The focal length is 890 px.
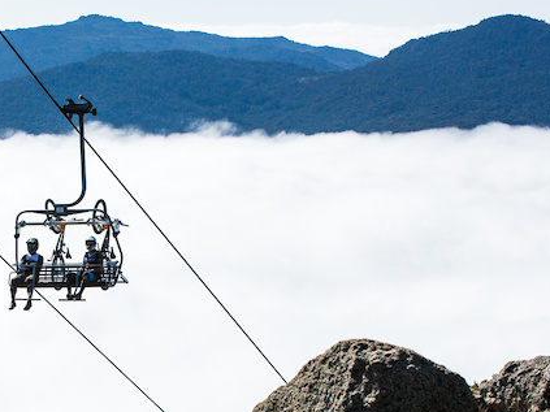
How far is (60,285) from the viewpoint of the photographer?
19991mm

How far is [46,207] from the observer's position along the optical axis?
19.8 meters

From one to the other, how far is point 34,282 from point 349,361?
25.3 ft

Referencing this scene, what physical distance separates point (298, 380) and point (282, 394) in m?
0.52

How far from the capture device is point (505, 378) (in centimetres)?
2277

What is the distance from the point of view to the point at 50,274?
66.0ft

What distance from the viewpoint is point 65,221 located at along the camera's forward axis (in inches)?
767

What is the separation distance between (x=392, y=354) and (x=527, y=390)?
731 centimetres

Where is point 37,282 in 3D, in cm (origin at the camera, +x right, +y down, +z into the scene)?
(-541, 174, 1998)

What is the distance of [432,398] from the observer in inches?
624

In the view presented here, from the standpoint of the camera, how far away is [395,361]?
16.1m

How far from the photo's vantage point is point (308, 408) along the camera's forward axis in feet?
55.5

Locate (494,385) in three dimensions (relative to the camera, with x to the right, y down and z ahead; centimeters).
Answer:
(557, 457, 2284)

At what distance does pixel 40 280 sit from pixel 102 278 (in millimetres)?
1472

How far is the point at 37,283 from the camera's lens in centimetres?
1996

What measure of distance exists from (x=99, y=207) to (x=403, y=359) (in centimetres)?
892

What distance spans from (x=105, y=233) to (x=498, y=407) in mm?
10469

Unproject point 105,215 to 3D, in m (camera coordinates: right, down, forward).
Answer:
(-3.75, 0.20, 19.61)
